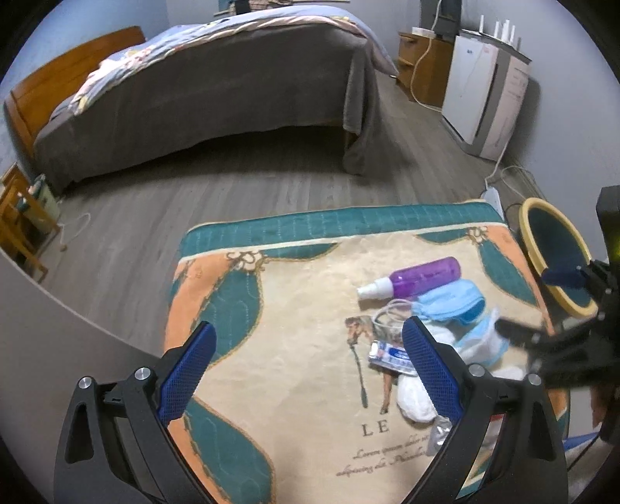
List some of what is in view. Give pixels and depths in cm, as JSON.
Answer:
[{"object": "rug", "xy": [294, 349], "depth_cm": 22.8}, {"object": "bed", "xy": [217, 89], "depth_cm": 56.9}]

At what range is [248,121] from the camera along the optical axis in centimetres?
65.9

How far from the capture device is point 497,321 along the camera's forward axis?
14.3 centimetres

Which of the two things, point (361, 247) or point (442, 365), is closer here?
point (442, 365)

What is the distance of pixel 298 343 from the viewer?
0.758 feet

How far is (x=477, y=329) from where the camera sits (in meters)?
0.184

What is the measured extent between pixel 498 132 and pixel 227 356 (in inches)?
49.37

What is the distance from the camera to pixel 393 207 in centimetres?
32.1

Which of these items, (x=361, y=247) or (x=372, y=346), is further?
(x=361, y=247)

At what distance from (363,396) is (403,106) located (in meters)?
1.510

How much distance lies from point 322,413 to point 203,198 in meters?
0.711

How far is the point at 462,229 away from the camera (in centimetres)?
29.4

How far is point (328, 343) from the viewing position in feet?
0.758

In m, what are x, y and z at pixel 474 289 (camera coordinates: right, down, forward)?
(0.177, 0.035, 0.213)

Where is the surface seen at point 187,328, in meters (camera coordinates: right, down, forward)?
(-0.139, 0.081, 0.235)

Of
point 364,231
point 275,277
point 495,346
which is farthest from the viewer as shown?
point 364,231

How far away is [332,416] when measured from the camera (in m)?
0.189

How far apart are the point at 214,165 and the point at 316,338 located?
801mm
